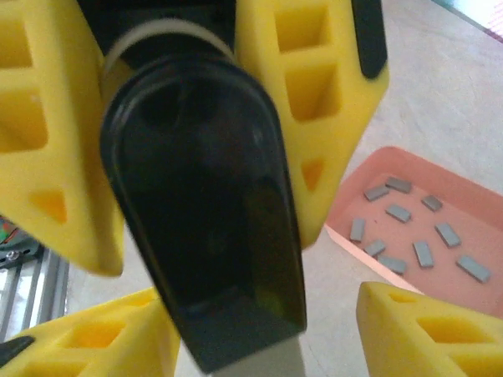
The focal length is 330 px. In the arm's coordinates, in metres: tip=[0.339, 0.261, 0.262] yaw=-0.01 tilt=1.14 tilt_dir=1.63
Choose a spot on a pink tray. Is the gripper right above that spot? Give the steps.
Pink tray: at (495, 227)
Where the gripper would land: (268, 301)
Error right in the image: about 0.201 m
Error up in the image: about 0.139 m
Image right, in the arm's axes = (cos(yaw), sin(yaw)) = (cos(-0.01), sin(-0.01)) = (1.000, -0.010)
Image up, in the arm's axes = (-sin(yaw), cos(yaw)) = (0.010, 1.000)
Move = error right * image right + error up * image up = 0.201 * (1.000, -0.010) + 0.139 * (0.010, 1.000) = (0.202, 0.137) m
Target = tip + move = (0.339, 0.261) + (0.202, 0.137) = (0.541, 0.398) m
Length of the move = sqrt(0.202^2 + 0.137^2) = 0.244 m
Lined up (within 0.02 m)? 0.244 >= 0.02, so no
